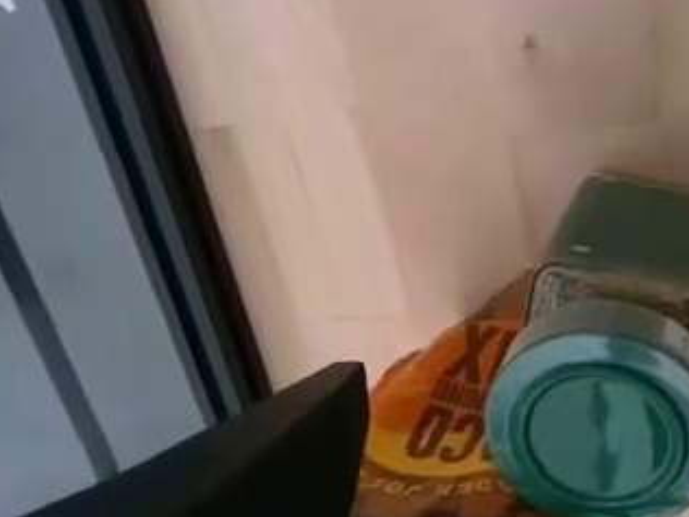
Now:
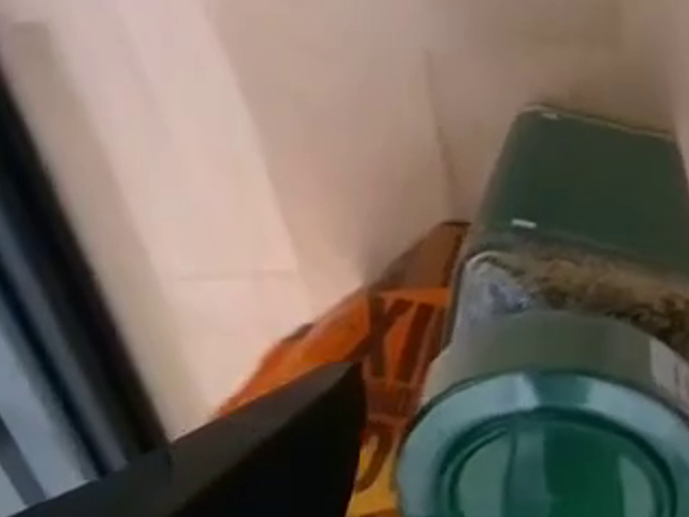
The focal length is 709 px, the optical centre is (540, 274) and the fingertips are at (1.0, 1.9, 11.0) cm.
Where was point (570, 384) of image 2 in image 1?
[608, 343]
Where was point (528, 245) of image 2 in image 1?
[582, 262]
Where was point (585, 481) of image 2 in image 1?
[622, 419]
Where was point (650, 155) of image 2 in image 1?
out of view
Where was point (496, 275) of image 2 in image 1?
[557, 284]
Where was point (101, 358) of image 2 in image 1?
[248, 380]
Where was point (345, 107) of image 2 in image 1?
[449, 179]
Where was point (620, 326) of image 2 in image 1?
[646, 310]
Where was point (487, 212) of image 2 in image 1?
[554, 243]
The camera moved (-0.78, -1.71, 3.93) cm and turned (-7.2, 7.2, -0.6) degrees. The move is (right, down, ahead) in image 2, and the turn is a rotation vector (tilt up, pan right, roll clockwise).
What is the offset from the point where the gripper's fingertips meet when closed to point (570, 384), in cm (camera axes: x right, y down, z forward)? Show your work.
Match in image 1: (608, 343)
Lens distortion: small
Without the rotation = (608, 343) rotated by (7.2, -7.2, 0.6) degrees = (518, 254)
Disparity in y = 254 − 384 = -130 px
Pixels from centre = 254 − 274 = -20 px
Depth = (focal length × move down − pixels from centre × move ahead) / disparity = (709 × (-1.71) − (-20) × 3.93) / (-130) = (-1212.39 − (-78.6)) / (-130) = -1133.79 / (-130) = 8.7 cm
Right of the camera = (x − centre x) × depth / focal length = (570 − 540) × 8.7 / 709 = 0.4 cm
Down from the camera = (y − centre y) × depth / focal length = (384 − 274) × 8.7 / 709 = 1.3 cm
Offset = (right, down, depth) − fingertips = (0.4, 1.3, 8.7) − (1.0, 1.9, 11.0) = (-0.6, -0.6, -2.3) cm
Between the fingers? maybe
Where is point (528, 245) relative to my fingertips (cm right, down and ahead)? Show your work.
Match in image 1: (582, 262)
Lens distortion: small
Without the rotation = (582, 262) rotated by (7.2, -7.2, 0.6) degrees = (493, 172)
Disparity in y = 172 − 245 = -73 px
Pixels from centre = 172 − 274 = -102 px
Depth = (focal length × move down − pixels from centre × move ahead) / disparity = (709 × (-1.71) − (-102) × 3.93) / (-73) = (-1212.39 − (-400.86)) / (-73) = -811.53 / (-73) = 11.1 cm
Right of the camera = (x − centre x) × depth / focal length = (528 − 540) × 11.1 / 709 = -0.2 cm
Down from the camera = (y − centre y) × depth / focal length = (245 − 274) × 11.1 / 709 = -0.5 cm
Offset = (right, down, depth) − fingertips = (-0.2, -0.5, 11.1) − (1.0, 1.9, 11.0) = (-1.2, -2.4, 0.1) cm
Between the fingers? no
